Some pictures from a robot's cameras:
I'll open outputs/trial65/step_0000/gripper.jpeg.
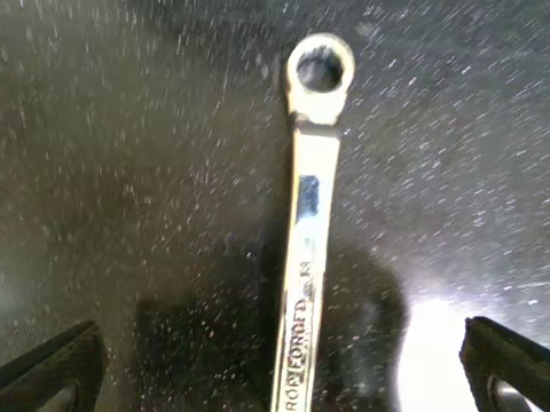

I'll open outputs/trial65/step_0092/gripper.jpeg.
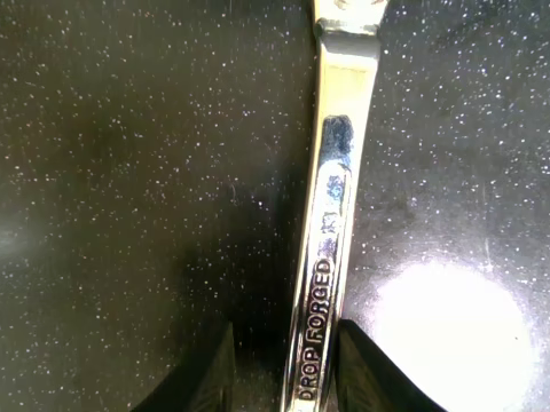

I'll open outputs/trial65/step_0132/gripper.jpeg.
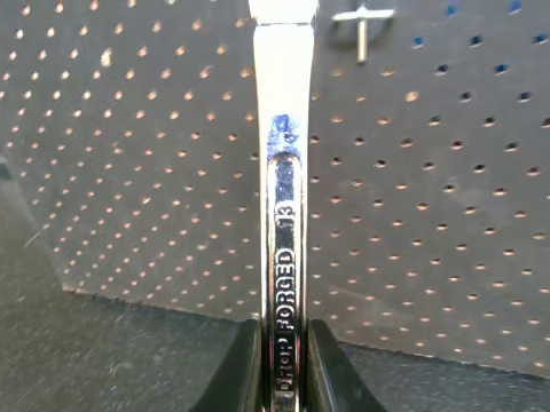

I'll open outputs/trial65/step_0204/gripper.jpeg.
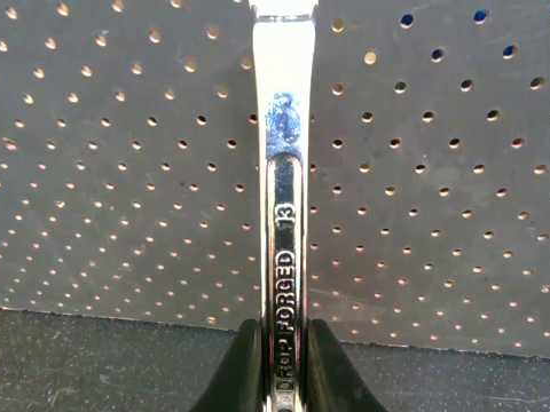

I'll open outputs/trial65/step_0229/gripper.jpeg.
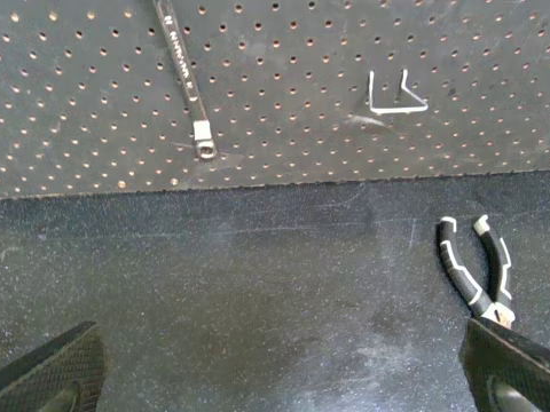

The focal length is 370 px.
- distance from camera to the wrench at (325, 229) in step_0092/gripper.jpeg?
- About 3.7 inches.
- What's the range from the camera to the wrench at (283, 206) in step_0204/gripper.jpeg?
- It's roughly 3.1 inches from the lens.
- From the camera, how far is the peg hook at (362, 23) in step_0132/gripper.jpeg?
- Approximately 7.2 inches.
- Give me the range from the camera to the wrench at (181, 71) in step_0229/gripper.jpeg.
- I'd say 11.5 inches.
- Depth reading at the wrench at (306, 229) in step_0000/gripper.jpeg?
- I'd say 4.8 inches.
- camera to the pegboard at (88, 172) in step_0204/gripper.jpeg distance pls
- Approximately 8.3 inches.
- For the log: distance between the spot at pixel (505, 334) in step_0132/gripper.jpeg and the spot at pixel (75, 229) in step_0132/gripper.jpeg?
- 13.7 inches
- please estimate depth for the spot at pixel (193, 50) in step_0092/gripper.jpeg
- Maybe 4.0 inches.
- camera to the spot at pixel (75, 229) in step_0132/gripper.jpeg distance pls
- Maybe 12.8 inches.
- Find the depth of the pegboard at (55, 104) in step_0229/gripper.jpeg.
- 12.0 inches from the camera.
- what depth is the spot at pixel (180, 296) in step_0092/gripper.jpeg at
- It's 3.9 inches away.
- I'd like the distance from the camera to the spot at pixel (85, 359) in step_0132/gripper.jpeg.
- Roughly 12.6 inches.
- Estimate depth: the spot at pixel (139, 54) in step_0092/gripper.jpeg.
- Around 4.0 inches.
